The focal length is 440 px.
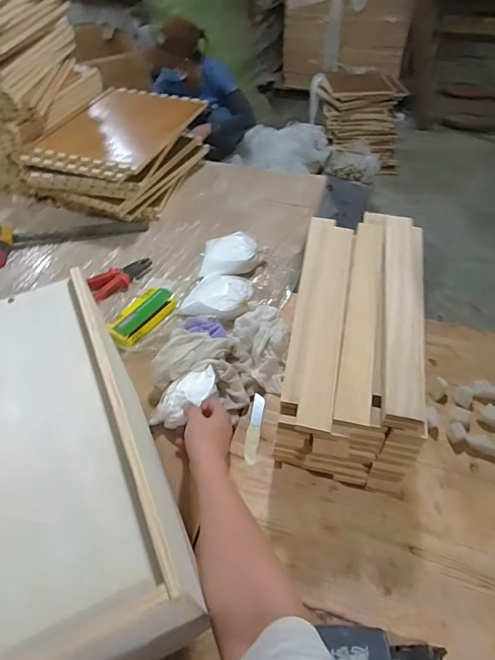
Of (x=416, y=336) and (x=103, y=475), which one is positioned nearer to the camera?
(x=103, y=475)

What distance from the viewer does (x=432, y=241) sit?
84.61 inches

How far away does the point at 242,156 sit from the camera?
2.154 metres

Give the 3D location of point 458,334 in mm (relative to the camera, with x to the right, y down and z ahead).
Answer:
(371, 8, 775)

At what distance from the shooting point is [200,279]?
0.863 metres

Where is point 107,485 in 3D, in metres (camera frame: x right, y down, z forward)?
(-0.110, 0.123, 0.346)

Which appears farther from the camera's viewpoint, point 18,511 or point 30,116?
point 30,116

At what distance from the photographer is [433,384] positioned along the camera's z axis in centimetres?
69.4

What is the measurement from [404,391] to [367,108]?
229.2 centimetres

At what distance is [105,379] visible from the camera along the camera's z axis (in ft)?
1.282

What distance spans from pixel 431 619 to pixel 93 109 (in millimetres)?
1199

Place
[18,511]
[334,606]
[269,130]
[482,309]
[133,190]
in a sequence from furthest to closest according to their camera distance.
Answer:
[269,130]
[482,309]
[133,190]
[334,606]
[18,511]

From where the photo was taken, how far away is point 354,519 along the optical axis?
57.0 cm

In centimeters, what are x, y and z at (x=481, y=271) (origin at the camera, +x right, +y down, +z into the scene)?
(101.2, -25.4, 189.9)

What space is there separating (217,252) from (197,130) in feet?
4.764

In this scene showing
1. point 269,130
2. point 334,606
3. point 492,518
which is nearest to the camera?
point 334,606

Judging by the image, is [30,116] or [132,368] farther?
[30,116]

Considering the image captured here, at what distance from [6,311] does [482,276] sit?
1905 millimetres

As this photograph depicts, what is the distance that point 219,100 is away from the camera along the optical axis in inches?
82.99

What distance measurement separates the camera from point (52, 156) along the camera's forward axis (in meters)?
0.916

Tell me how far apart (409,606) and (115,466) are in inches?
15.62

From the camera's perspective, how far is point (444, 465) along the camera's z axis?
605 millimetres

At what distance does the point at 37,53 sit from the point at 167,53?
1.096 m
